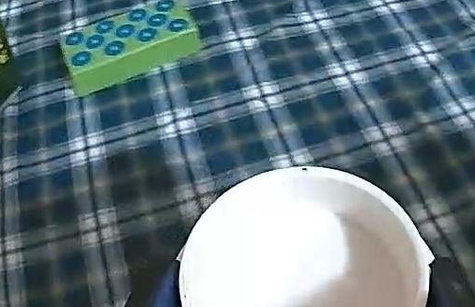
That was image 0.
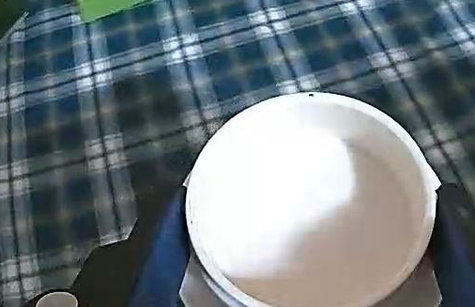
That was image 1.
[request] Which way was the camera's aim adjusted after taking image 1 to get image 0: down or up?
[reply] Up.
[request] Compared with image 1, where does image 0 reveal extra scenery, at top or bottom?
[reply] Top.
